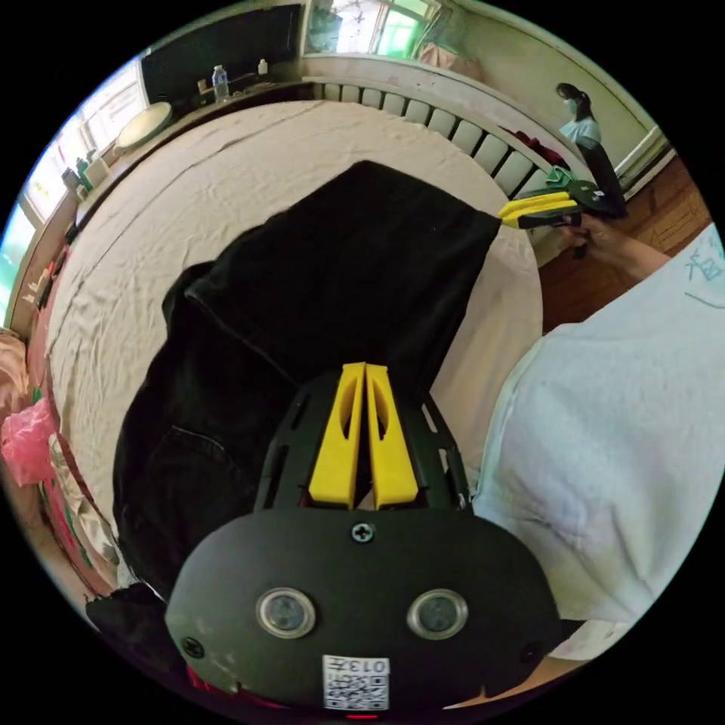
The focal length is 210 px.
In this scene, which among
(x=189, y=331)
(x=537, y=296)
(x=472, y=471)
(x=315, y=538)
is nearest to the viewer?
(x=315, y=538)

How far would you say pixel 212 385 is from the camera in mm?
202

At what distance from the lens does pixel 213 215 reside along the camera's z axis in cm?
27.6

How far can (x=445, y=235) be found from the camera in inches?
11.00

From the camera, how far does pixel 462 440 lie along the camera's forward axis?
0.887ft

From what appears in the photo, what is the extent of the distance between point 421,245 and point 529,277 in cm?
28.9

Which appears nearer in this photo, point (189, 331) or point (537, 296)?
point (189, 331)

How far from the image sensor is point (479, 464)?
0.27m

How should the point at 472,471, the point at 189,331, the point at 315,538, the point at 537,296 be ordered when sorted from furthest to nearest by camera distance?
the point at 537,296 > the point at 472,471 > the point at 189,331 > the point at 315,538

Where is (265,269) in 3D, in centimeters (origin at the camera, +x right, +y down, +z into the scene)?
(-11.6, -11.4, 21.3)

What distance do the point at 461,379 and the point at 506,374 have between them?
93 millimetres

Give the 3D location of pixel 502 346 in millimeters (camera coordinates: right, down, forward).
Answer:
(227, -38, 309)

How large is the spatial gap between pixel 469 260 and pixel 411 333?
0.16 meters

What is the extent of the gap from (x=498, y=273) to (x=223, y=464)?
20.76 inches

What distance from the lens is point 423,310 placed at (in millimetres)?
259

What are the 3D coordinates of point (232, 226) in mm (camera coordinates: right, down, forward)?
(-233, -247, 277)

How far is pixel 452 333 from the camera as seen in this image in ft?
0.90

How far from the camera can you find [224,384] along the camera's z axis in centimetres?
20.6

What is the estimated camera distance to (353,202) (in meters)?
0.27

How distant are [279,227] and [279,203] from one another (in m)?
0.14

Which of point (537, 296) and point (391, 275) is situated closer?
point (391, 275)

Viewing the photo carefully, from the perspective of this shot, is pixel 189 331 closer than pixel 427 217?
Yes

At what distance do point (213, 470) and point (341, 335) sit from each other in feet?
0.71
